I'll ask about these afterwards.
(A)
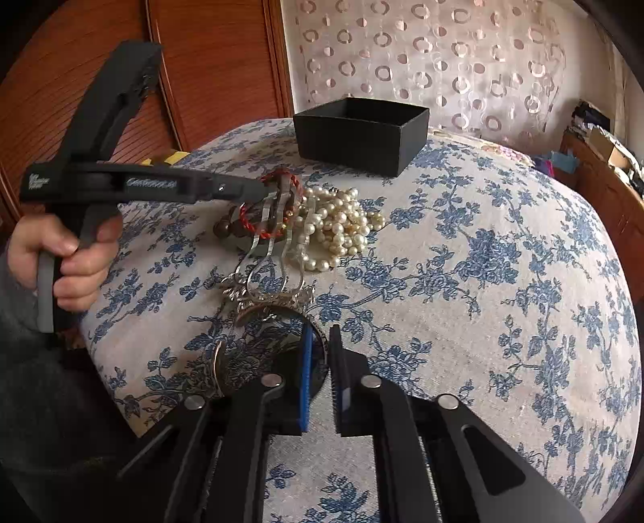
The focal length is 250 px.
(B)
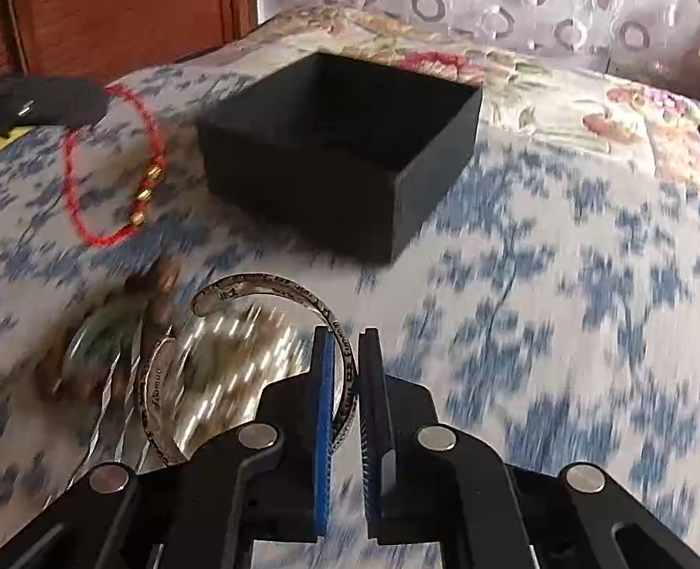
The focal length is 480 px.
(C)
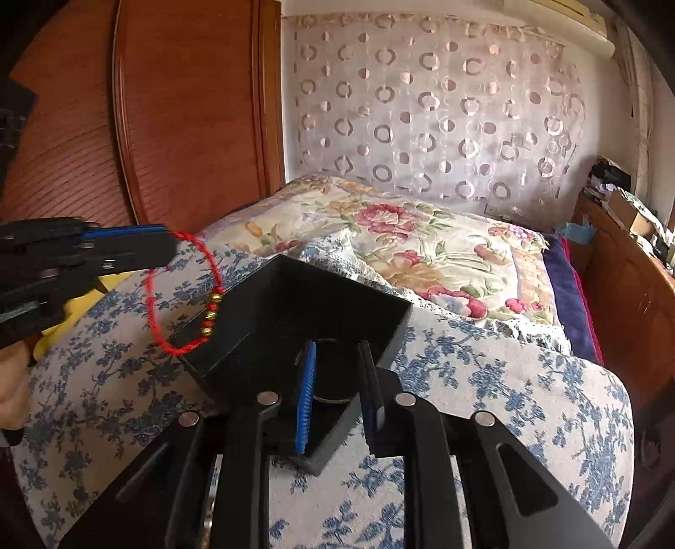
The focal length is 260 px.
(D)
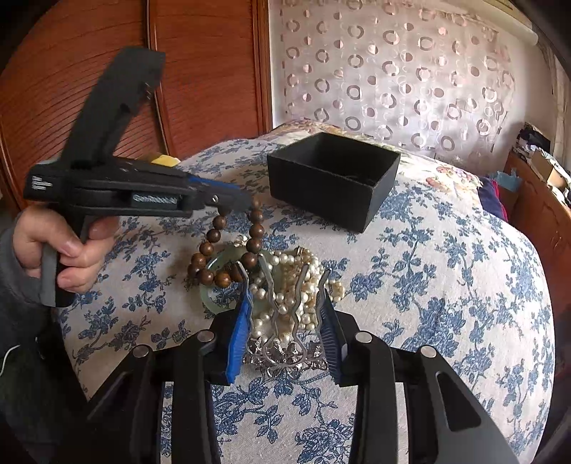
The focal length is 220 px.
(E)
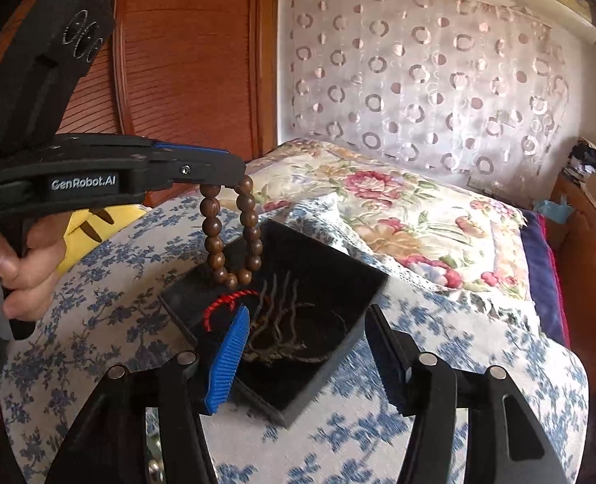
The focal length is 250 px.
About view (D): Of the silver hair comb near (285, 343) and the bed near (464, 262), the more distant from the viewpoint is the bed.
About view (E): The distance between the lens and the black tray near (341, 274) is 20cm.
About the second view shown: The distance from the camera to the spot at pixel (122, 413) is 18cm.
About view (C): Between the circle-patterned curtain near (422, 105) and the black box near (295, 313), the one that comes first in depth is the black box.
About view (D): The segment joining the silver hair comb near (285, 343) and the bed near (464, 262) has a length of 21cm.
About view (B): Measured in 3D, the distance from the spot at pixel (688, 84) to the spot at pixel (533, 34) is 74cm.
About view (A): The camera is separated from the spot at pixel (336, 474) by 8cm.
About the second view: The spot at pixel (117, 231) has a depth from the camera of 26cm.
